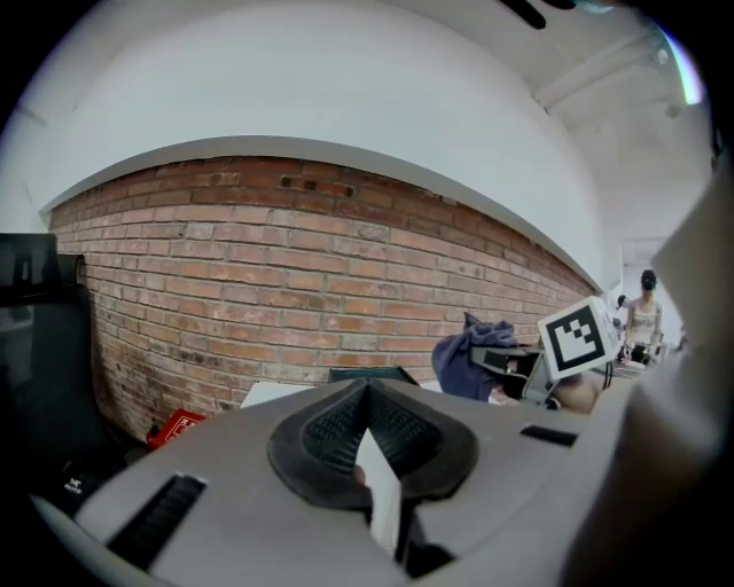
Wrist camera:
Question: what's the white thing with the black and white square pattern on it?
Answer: it's a cube-like block with a fiducial marker on its face.

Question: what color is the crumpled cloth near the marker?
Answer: it's a dark bluish purple.

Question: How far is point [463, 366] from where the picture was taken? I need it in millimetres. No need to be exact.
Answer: 230 millimeters

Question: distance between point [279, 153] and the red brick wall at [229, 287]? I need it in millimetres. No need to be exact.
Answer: 412 millimeters

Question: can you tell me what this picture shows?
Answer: it's a fisheye view from a gripper in a room with a brick wall, with a dark chair on the left, a marker cube and some cloth on the right, and a person in the background.

